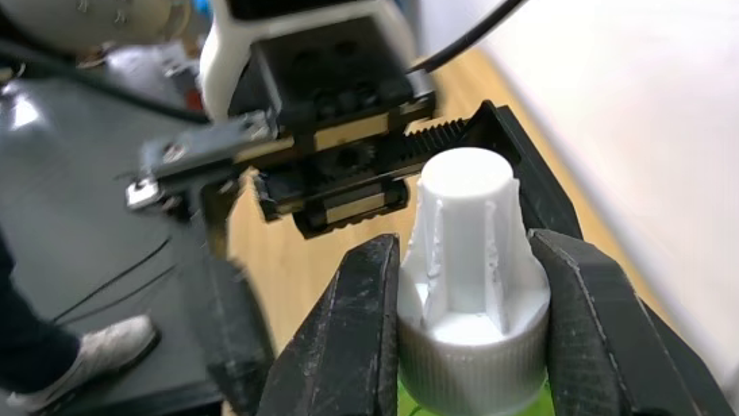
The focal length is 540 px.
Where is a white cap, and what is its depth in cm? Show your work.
Location: (473, 293)
Edge pixels: (399, 286), (547, 286)
Apparent size = 547 - 399 = 148 px
True size ≈ 2.4 cm
Distance = focal length * true size / apparent size = 540 * 2.4 / 148 = 8.8 cm
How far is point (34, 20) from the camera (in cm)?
19.9
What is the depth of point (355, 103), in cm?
13.2
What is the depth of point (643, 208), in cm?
36.3
